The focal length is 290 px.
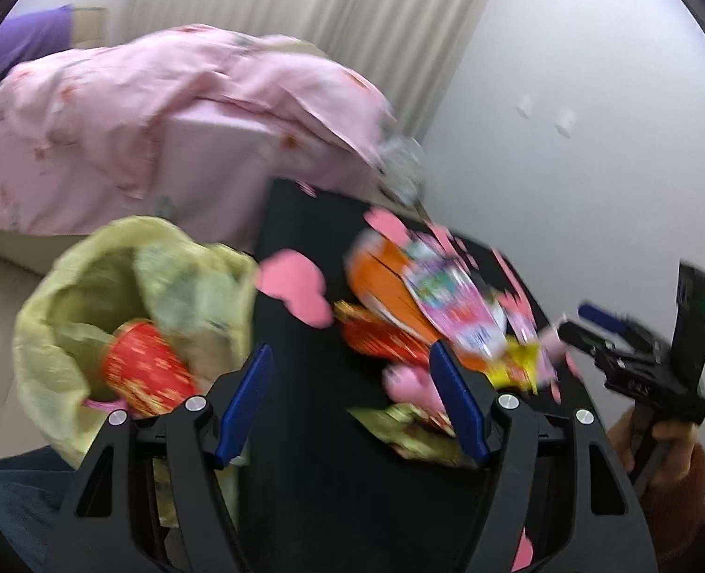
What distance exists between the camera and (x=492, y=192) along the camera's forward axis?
1185 mm

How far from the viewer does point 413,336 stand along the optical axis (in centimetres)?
20.4

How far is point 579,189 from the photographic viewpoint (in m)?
0.71

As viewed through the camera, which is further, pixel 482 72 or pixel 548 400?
pixel 482 72

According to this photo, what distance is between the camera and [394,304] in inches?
8.56

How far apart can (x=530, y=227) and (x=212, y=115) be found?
108.5 cm

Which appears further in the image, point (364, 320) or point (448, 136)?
point (448, 136)

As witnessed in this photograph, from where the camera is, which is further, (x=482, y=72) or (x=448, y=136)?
(x=448, y=136)

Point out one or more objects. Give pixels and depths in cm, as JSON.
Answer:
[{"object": "orange packet", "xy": [390, 282], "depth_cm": 23.8}, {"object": "yellow-green trash bag", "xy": [133, 301], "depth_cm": 22.7}, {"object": "pink packet", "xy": [455, 305], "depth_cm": 25.1}, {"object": "red wrapper", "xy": [143, 371], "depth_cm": 16.8}, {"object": "black table", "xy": [315, 445], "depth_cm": 16.0}]

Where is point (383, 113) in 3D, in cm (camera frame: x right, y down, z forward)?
(5.4, -29.5, 42.4)

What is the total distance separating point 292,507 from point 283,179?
0.40 m

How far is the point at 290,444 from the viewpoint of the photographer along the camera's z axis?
0.506 ft

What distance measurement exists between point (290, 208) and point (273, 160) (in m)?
0.14

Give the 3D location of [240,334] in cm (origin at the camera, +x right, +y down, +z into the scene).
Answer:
(-8.6, 3.8, 20.8)

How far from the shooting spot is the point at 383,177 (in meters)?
1.80

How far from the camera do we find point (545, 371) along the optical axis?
0.29 meters

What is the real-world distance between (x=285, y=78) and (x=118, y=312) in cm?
40.8

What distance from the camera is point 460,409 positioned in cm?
7.9
